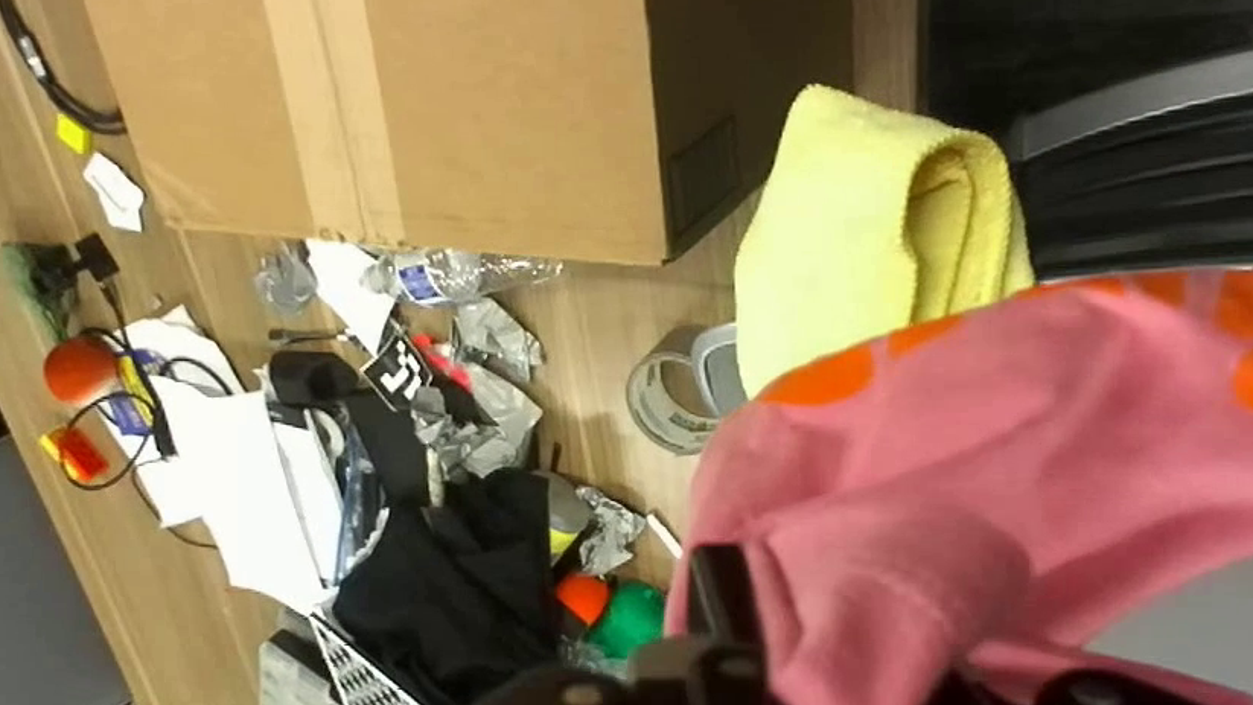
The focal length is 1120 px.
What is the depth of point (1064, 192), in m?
0.808
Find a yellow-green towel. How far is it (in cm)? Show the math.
Position in the image: (882, 250)
Endpoints: (737, 258), (1002, 155)
Size in the image = sqrt((1002 - 737)^2 + (258 - 155)^2) = 284 px
Actual size: about 9.3 cm
Depth = focal length * actual size / size in the image = 1120 * 9.3 / 284 = 36.7 cm
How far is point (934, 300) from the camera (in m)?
0.362
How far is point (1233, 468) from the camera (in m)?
0.152
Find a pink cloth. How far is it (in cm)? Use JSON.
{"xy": [997, 474], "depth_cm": 15.3}
